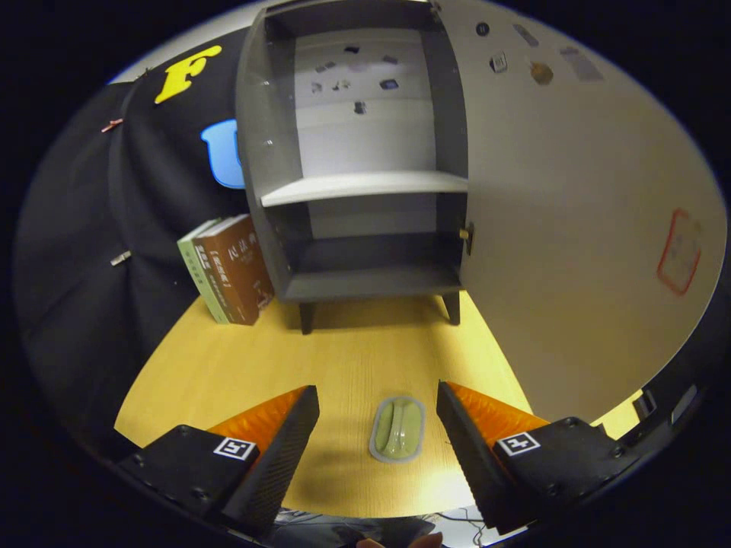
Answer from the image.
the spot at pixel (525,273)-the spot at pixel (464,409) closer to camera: spot at pixel (464,409)
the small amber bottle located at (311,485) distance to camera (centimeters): Not visible
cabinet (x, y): (356,152)
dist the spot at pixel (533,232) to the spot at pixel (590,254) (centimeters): 8.1
